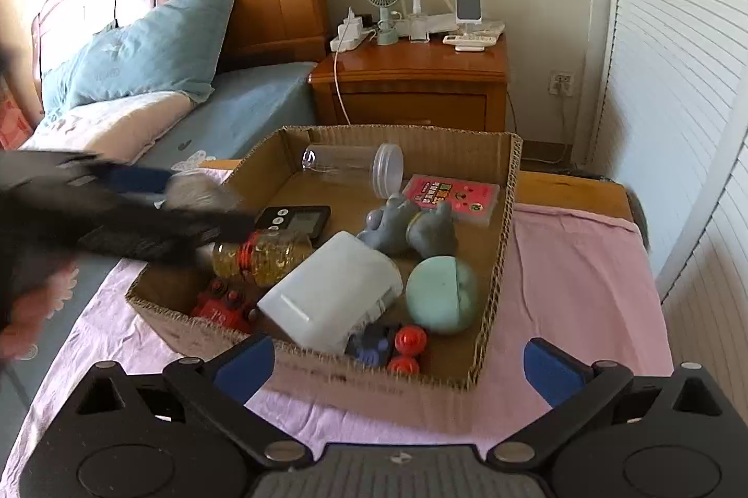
<question>Starting at the middle of the photo, does the path to the pink cloth @ (570,277) head away from or towards the left border?</question>
<answer>Away from.</answer>
<question>Which direction, as seen by the camera, would carry the timer away from the mint egg @ (441,302) rather than toward it: right or left?</question>
<answer>Left.</answer>
<question>If the arm slides the mint egg @ (441,302) to the left in the image, does that move it toward or away from the timer?</question>
<answer>Toward.</answer>
